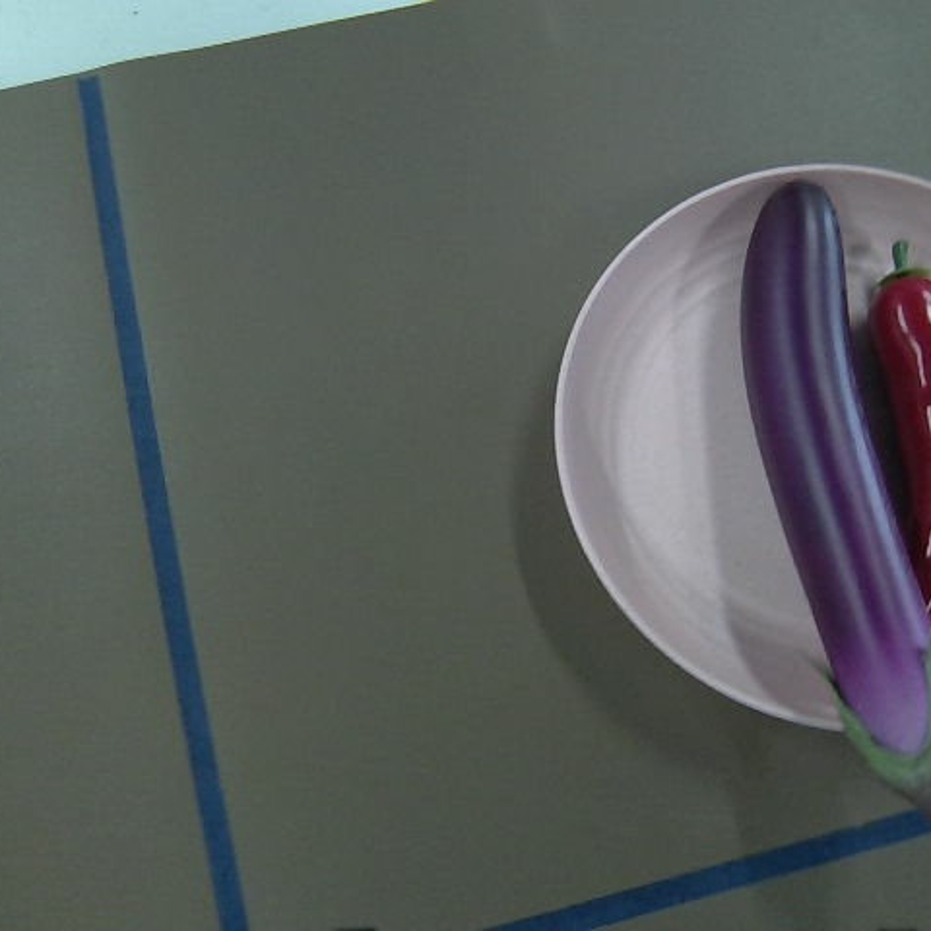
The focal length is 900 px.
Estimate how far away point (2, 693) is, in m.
0.35
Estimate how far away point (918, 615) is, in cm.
32.2
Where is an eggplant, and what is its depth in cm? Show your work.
Location: (895, 679)
Edge pixels: (790, 546), (895, 519)
Apparent size = √((895 − 790)² + (546 − 519)²) = 108 px
True size ≈ 3.9 cm
Distance from the camera = focal length × true size ÷ apparent size = 900 × 3.9 ÷ 108 = 32.5 cm
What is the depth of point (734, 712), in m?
0.35
